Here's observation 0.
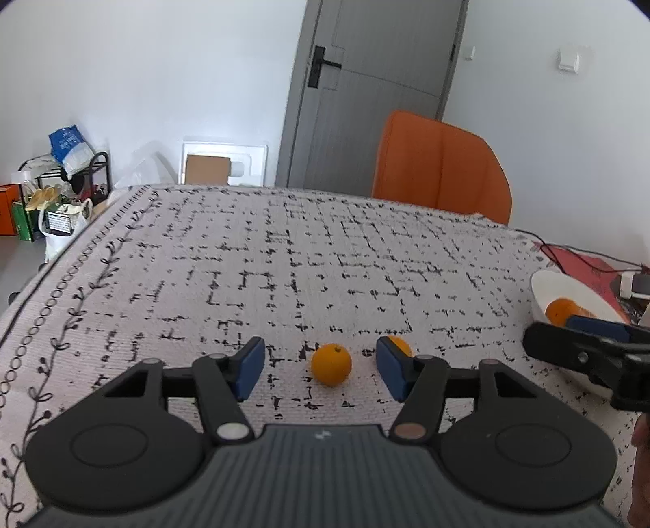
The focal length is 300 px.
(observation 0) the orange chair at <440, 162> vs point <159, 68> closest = The orange chair at <440, 162>.
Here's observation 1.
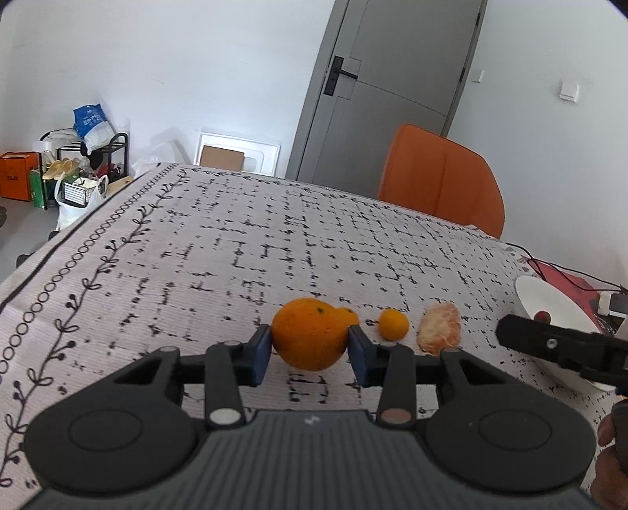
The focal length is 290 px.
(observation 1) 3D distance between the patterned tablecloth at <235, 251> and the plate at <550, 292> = 16.4 in.
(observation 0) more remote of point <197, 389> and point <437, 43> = Point <437, 43>.
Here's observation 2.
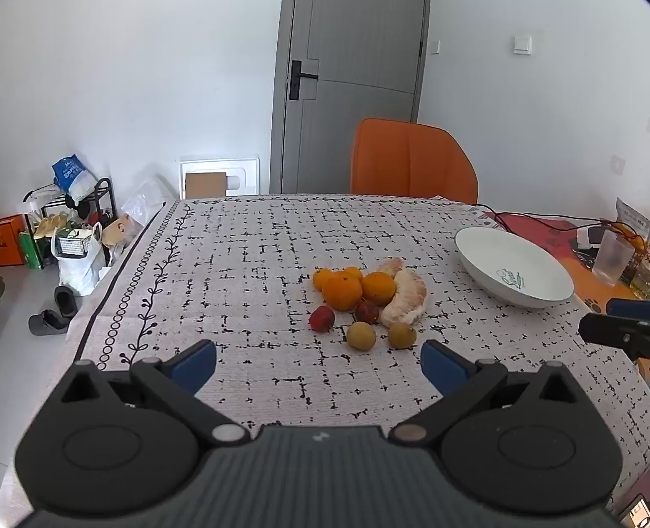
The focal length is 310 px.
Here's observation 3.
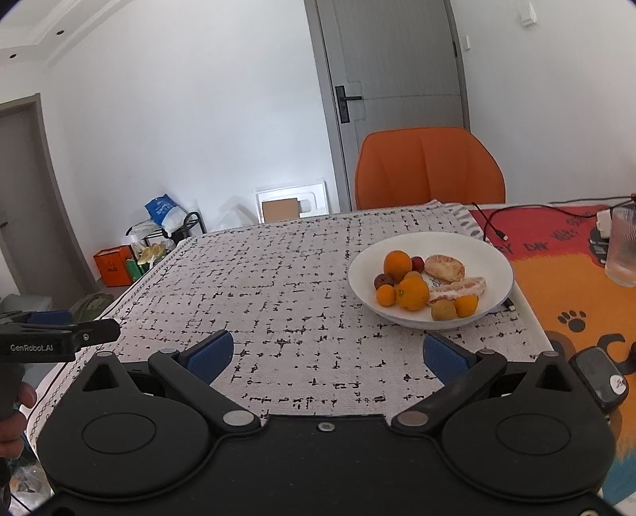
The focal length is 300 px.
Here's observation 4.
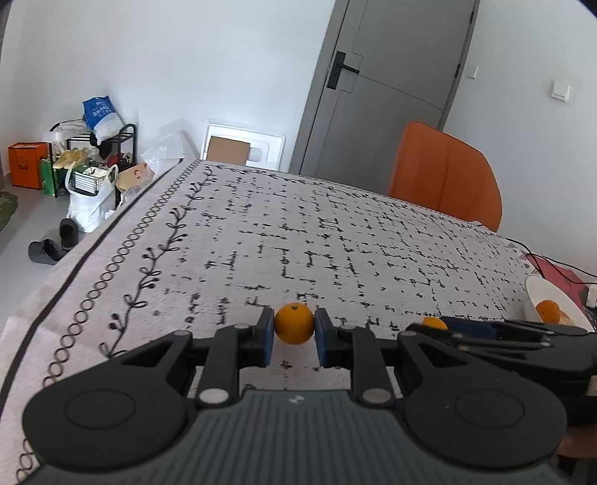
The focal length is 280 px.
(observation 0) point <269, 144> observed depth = 58.6 in.
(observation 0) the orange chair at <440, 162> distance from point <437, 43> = 45.6 in.
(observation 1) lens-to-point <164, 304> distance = 7.1 in.
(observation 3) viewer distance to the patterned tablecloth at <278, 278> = 17.8 in.
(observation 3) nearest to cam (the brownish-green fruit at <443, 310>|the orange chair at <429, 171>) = The brownish-green fruit.
